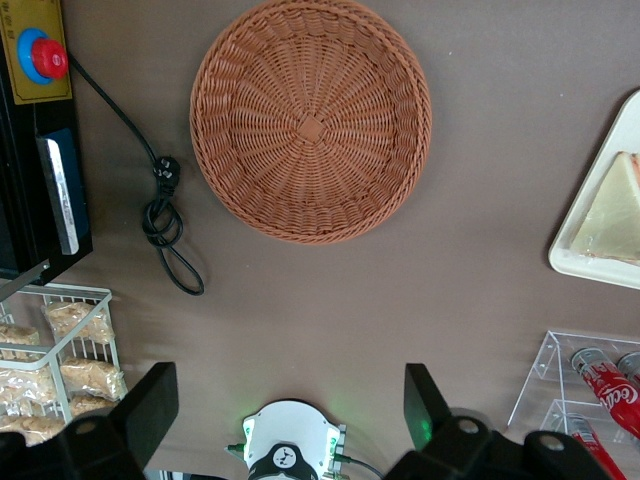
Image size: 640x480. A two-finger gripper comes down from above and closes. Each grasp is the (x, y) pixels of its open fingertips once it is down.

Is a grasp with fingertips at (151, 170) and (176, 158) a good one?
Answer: Yes

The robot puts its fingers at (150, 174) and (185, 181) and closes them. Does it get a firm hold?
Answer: Yes

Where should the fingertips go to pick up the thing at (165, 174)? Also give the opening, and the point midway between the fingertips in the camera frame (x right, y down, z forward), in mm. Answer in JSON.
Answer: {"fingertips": [[151, 174], [184, 172]], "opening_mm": 49, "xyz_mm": [-217, -100, 542]}

